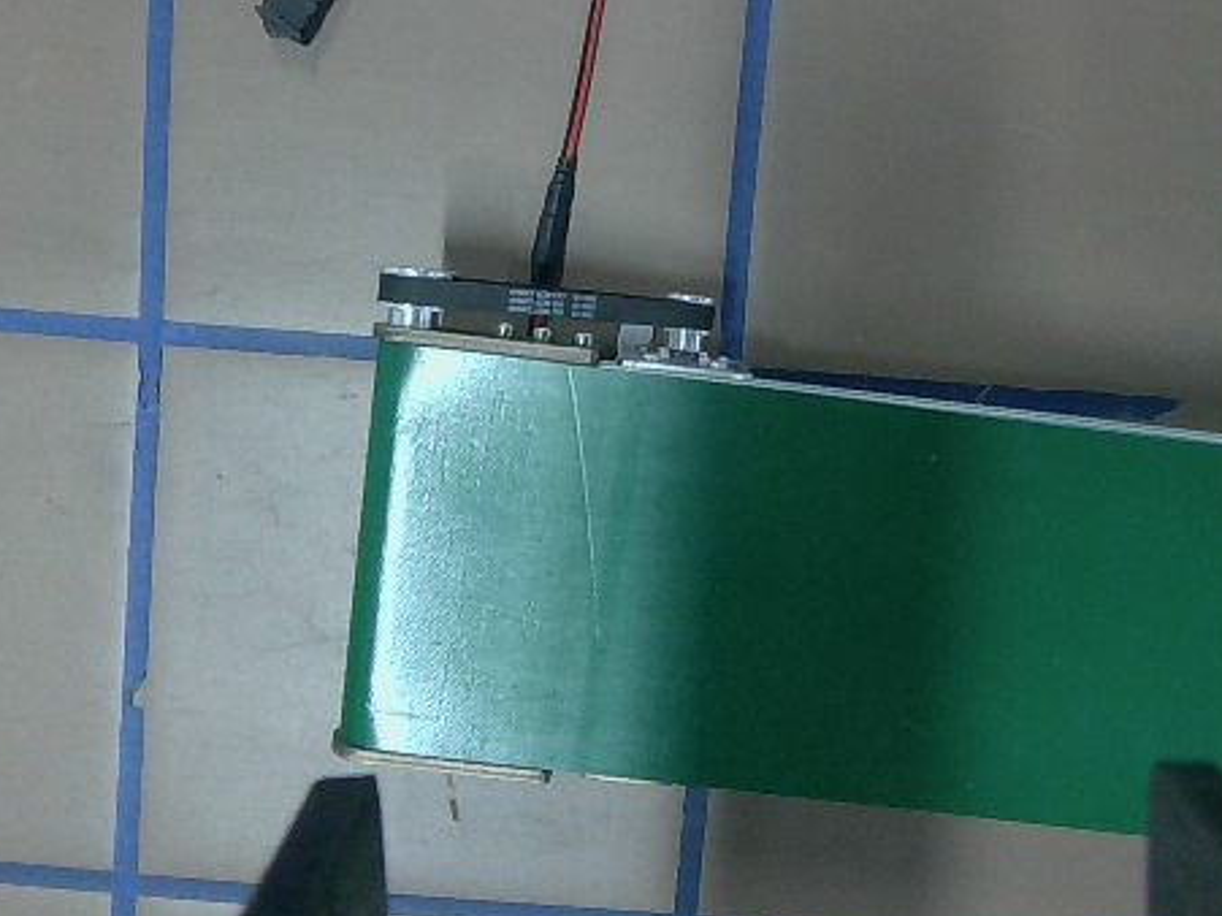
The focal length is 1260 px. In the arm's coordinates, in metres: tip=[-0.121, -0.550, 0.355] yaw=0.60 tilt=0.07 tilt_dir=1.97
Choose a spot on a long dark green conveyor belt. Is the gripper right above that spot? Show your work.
Long dark green conveyor belt: pixel (768, 586)
Where the gripper would land: (689, 469)
Offset right in the picture ≈ 0.027 m
Offset up in the picture ≈ -0.043 m
Picture right, in the arm's axes = (cos(yaw), sin(yaw)) = (cos(0.60), sin(0.60)) = (0.825, 0.565)
Picture up, in the arm's axes = (-sin(yaw), cos(yaw)) = (-0.565, 0.825)
Move = offset right × picture right + offset up × picture up = 0.027 × (0.825, 0.565) + (-0.043) × (-0.565, 0.825) = (0.047, -0.020) m
New position = tip + move = (-0.121, -0.550) + (0.047, -0.020) = (-0.074, -0.570) m
Distance to move = √(0.047² + (-0.020)²) = 0.051 m
Lined up (within 0.02 m)? 0.051 ≥ 0.02, so no
